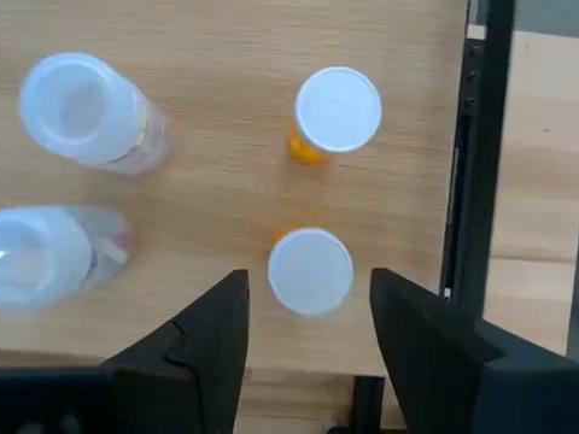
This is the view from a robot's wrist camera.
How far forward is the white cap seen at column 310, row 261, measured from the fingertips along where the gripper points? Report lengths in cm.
Something like 1.2cm.
